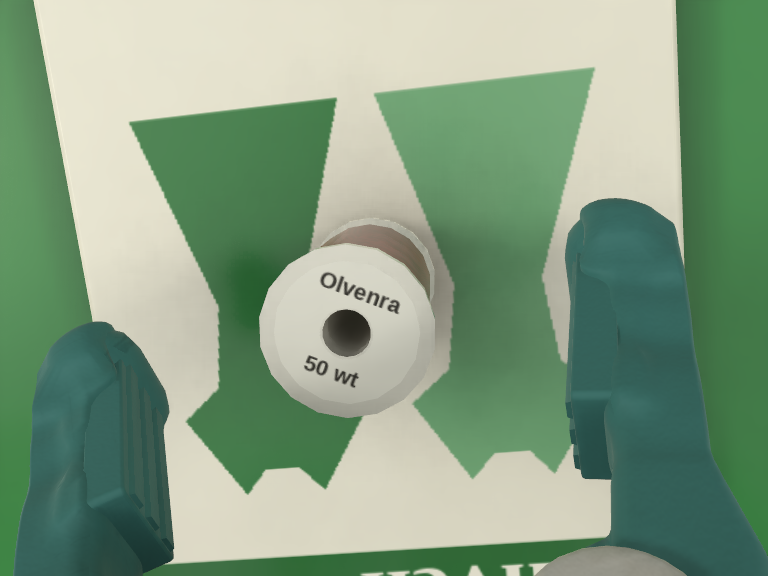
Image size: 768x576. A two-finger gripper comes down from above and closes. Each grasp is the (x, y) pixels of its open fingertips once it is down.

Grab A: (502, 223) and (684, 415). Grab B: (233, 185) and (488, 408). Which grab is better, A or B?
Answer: B

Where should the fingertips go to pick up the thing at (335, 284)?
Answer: [[248, 240], [477, 351]]

